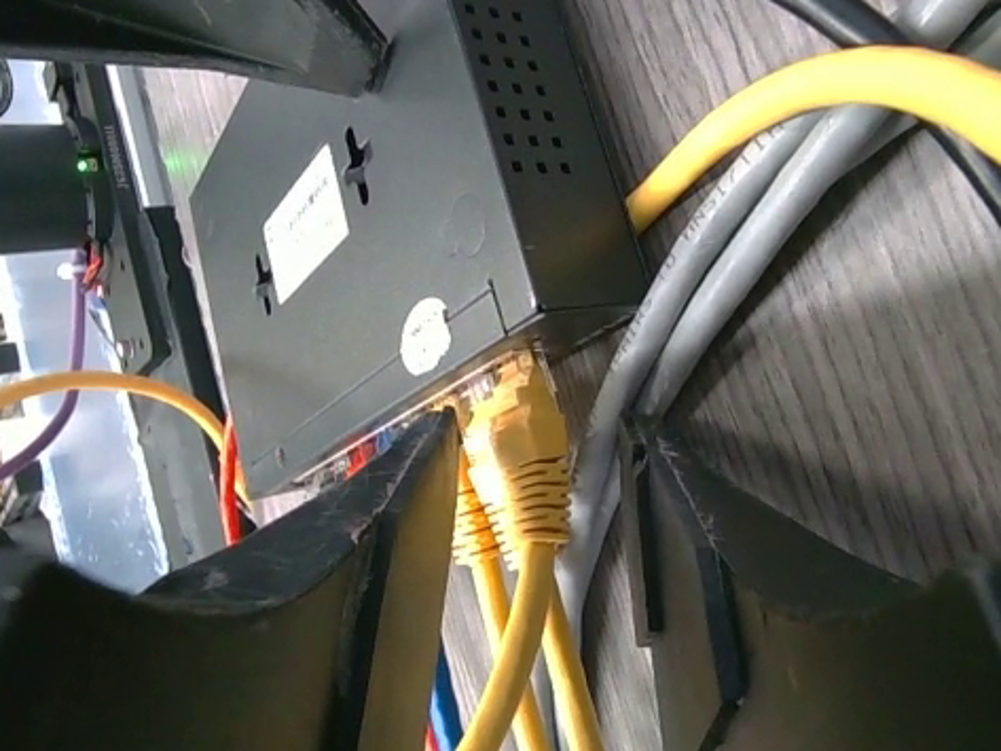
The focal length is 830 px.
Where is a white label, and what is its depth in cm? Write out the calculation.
Position in the image: (428, 337)
Edge pixels: (425, 299), (425, 373)
Apparent size = 373 - 299 = 74 px
Real size ≈ 1.4 cm
Distance = focal length · real size / apparent size = 830 · 1.4 / 74 = 15.7 cm
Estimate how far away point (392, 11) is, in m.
0.15
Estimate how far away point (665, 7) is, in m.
0.14
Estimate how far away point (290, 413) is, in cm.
20.5
